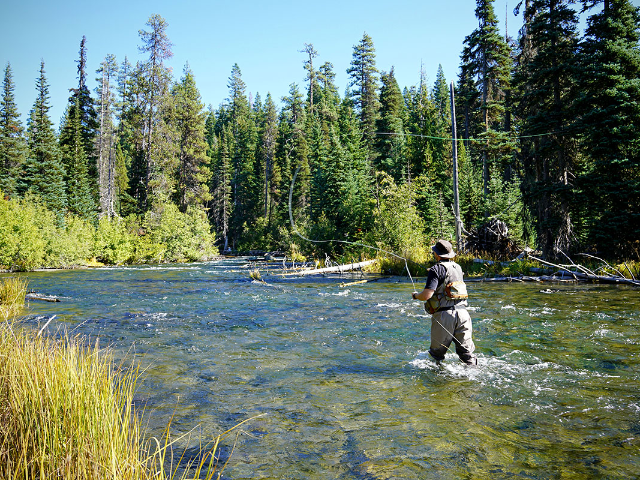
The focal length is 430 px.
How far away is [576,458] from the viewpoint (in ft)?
12.5

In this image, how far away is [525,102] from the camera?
24.5 m

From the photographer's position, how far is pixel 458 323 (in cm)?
639

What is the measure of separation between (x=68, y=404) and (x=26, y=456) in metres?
0.71

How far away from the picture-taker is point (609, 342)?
784 cm

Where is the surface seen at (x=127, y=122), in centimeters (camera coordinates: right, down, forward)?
(-2053, -1258, 4622)

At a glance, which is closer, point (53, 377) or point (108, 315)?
point (53, 377)

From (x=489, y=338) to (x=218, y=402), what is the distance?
5659 mm

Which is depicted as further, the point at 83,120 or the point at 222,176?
the point at 222,176

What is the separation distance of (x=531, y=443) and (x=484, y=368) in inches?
101

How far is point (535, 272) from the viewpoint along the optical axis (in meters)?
18.6

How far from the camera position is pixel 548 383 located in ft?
19.4

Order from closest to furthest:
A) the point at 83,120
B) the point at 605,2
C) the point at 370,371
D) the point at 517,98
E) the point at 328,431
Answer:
the point at 328,431 < the point at 370,371 < the point at 605,2 < the point at 517,98 < the point at 83,120

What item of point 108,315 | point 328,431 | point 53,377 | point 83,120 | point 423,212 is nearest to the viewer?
point 53,377

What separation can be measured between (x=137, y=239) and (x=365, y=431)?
37.1m

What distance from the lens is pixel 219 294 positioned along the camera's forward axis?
54.7 ft

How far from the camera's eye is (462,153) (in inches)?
1449

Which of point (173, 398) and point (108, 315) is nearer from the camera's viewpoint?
point (173, 398)

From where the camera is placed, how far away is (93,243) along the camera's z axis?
34.5 meters

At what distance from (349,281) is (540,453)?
1678 cm

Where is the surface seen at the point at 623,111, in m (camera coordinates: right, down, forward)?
(12.80, -5.43, 17.98)

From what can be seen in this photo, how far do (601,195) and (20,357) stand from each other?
2082 centimetres

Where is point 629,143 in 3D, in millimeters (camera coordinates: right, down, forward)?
(12842, -3995, 17687)
